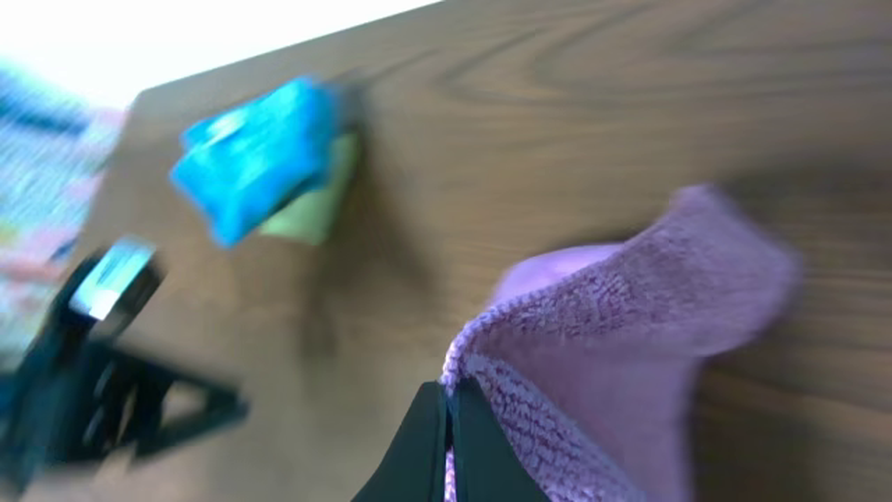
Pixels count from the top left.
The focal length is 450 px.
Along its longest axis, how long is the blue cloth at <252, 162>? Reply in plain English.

Probably 17.5 cm.

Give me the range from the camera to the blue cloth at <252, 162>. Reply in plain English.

It's 43.1 cm away.

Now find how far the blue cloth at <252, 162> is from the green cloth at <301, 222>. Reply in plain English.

It's about 7.4 cm.

